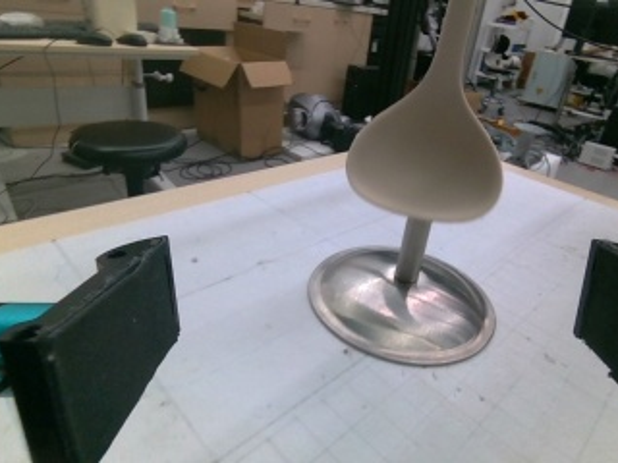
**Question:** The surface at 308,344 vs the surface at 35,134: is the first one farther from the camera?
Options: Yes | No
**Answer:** No

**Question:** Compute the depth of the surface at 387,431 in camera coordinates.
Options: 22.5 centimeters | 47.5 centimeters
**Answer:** 22.5 centimeters

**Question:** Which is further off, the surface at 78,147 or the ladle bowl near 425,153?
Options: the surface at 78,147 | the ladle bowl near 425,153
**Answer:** the surface at 78,147

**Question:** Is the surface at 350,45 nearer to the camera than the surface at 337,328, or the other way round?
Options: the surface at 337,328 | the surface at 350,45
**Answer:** the surface at 337,328

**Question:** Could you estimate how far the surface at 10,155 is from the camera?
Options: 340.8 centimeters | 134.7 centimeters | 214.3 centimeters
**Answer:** 214.3 centimeters

